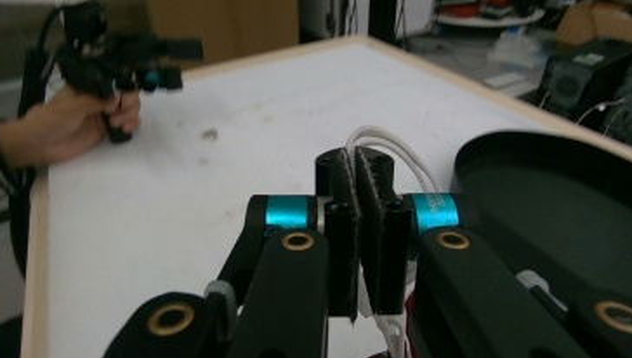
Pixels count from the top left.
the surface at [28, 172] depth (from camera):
0.39 m
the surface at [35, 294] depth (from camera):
0.27 m
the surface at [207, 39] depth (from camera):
1.79 m
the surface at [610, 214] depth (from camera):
0.32 m
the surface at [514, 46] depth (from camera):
2.44 m
